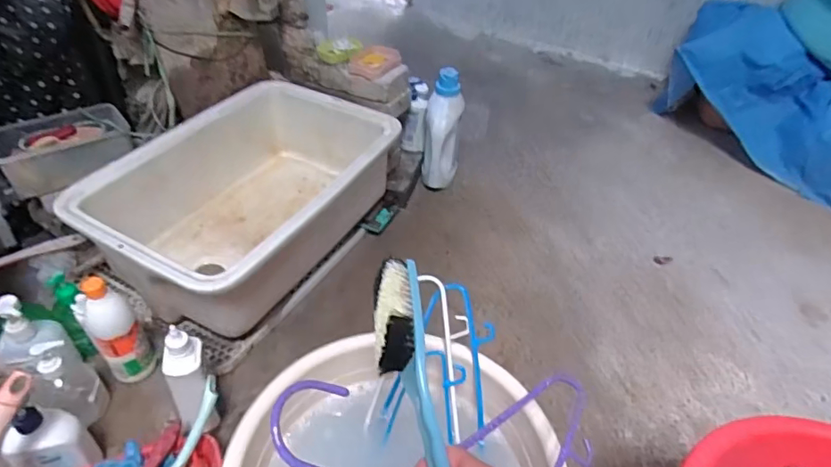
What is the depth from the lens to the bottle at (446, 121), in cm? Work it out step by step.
Edges: (451, 66), (436, 190)
Actual size parallel to the image plane ≈ 31.2 cm
Apparent size = √((451 - 436)² + (190 - 66)²) = 125 px
Focal length ≈ 510 px
Distance = focal length · actual size / apparent size = 510 · 31.2 / 125 = 127.3 cm
